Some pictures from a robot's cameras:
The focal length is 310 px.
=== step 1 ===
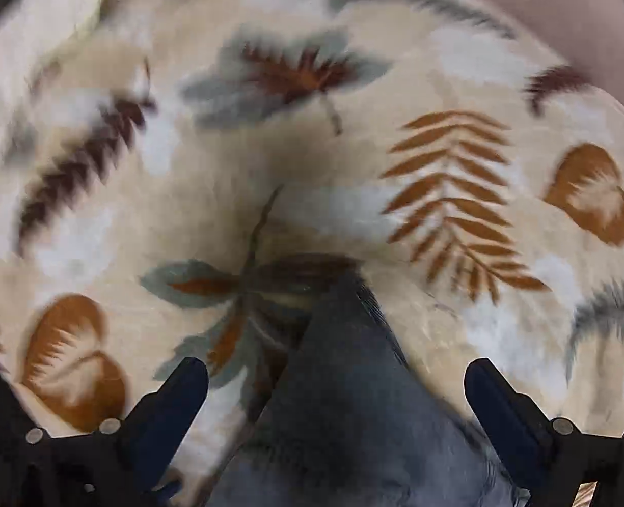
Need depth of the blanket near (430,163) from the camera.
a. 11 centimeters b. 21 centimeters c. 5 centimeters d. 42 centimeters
b.

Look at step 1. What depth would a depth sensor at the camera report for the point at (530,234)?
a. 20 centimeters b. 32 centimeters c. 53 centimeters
a.

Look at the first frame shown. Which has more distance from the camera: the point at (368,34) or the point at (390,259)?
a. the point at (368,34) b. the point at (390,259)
a.

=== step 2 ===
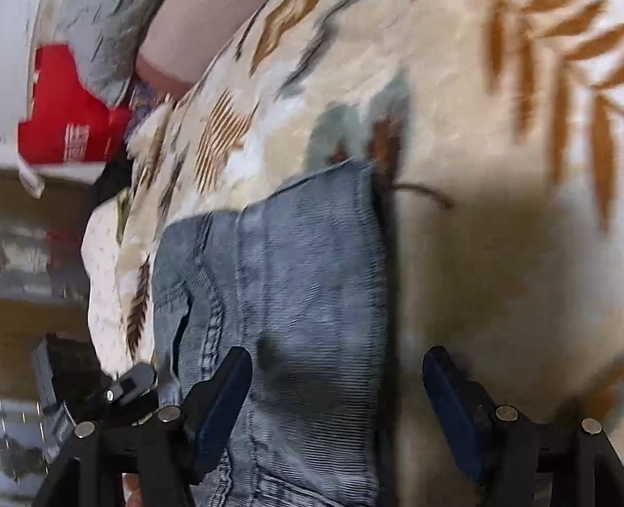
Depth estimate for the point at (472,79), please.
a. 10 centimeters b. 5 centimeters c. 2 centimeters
a.

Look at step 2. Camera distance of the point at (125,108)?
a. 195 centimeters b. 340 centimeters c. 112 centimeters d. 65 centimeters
d.

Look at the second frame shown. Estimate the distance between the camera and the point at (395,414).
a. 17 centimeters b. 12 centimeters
b.

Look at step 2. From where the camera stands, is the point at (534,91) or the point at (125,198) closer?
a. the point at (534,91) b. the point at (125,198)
a.

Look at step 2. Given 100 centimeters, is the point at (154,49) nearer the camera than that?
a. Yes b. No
a.

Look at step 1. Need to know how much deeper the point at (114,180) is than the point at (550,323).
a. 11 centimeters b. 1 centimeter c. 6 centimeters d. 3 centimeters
d.

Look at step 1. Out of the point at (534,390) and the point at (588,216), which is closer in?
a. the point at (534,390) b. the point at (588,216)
a.

